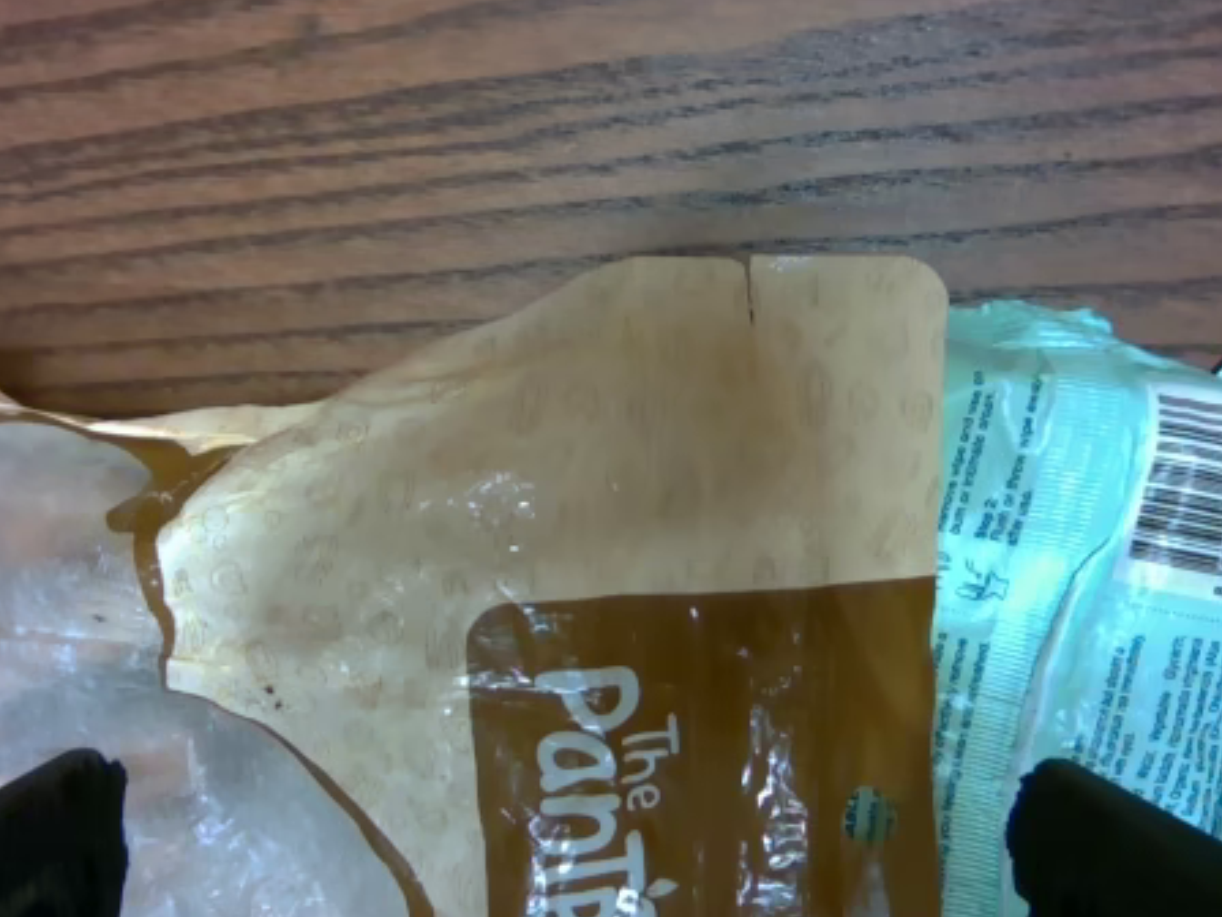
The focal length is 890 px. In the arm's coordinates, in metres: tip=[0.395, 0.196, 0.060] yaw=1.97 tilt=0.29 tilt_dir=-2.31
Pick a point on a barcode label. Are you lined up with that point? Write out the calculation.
Barcode label: pixel (1190, 525)
Where the gripper would land: (610, 724)
Offset right in the picture: about 0.078 m
Offset up in the picture: about 0.025 m
Picture right, in the arm's axes = (cos(yaw), sin(yaw)) = (cos(1.97), sin(1.97)) = (-0.389, 0.921)
Picture up, in the arm's axes = (-sin(yaw), cos(yaw)) = (-0.921, -0.389)
Move = offset right * picture right + offset up * picture up = 0.078 * (-0.389, 0.921) + 0.025 * (-0.921, -0.389) = (-0.053, 0.062) m
Target = tip + move = (0.395, 0.196) + (-0.053, 0.062) = (0.342, 0.258) m
Distance to move = sqrt((-0.053)^2 + 0.062^2) = 0.082 m
Lined up (within 0.02 m)? 0.082 >= 0.02, so no
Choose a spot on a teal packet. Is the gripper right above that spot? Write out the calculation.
Teal packet: pixel (1130, 462)
Where the gripper would land: (610, 724)
Offset right in the picture: about 0.069 m
Offset up in the picture: about 0.033 m
Picture right, in the arm's axes = (cos(yaw), sin(yaw)) = (cos(1.97), sin(1.97)) = (-0.389, 0.921)
Picture up, in the arm's axes = (-sin(yaw), cos(yaw)) = (-0.921, -0.389)
Move = offset right * picture right + offset up * picture up = 0.069 * (-0.389, 0.921) + 0.033 * (-0.921, -0.389) = (-0.057, 0.051) m
Target = tip + move = (0.395, 0.196) + (-0.057, 0.051) = (0.338, 0.247) m
Distance to move = sqrt((-0.057)^2 + 0.051^2) = 0.076 m
Lined up (within 0.02 m)? 0.076 >= 0.02, so no
